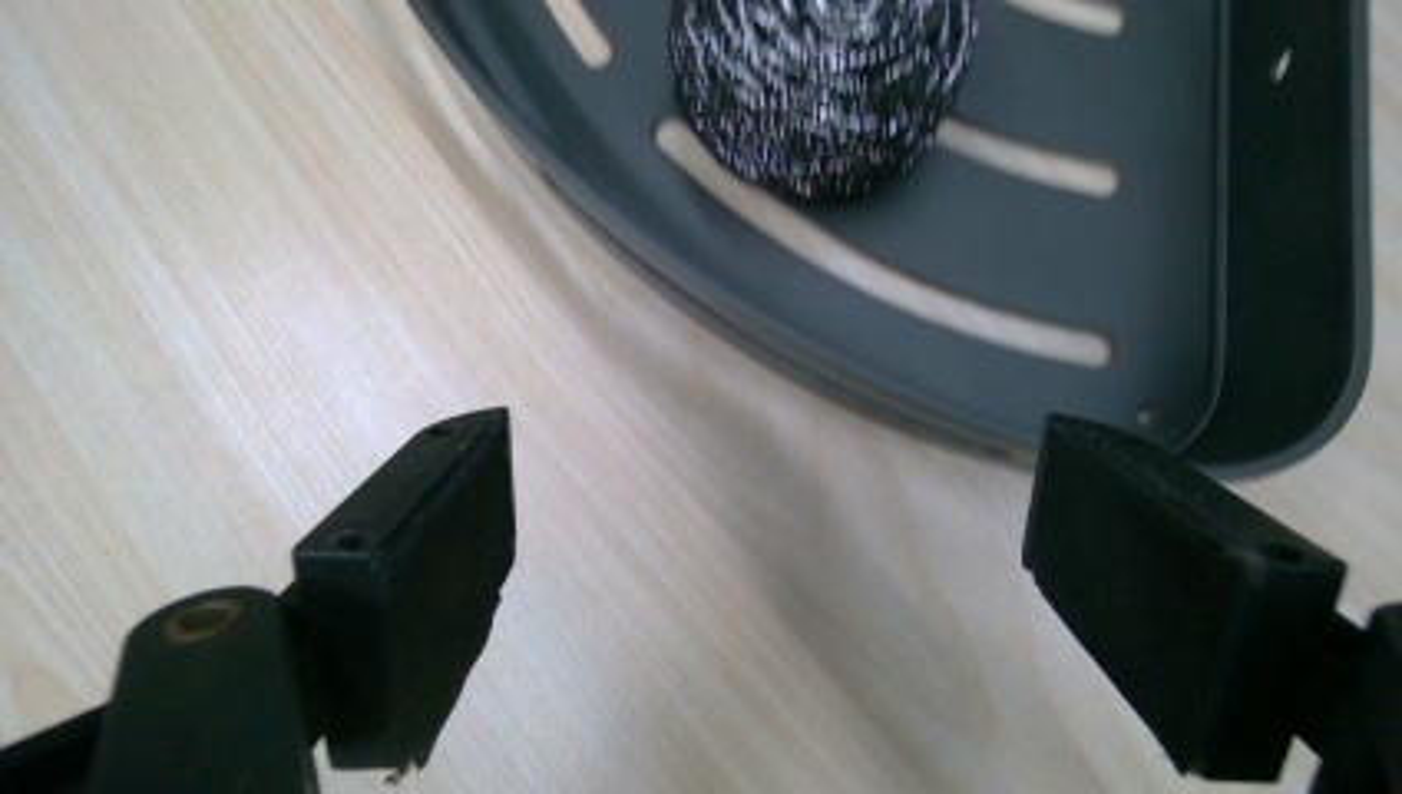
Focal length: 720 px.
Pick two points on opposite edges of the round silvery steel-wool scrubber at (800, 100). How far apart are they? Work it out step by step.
Real size ~ 5.7 cm
Opposite edges: (679, 100), (953, 100)
Size in pixels = 953 - 679 = 274 px
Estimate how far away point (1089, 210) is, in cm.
16.8
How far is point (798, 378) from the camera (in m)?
0.168
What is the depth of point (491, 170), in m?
0.176
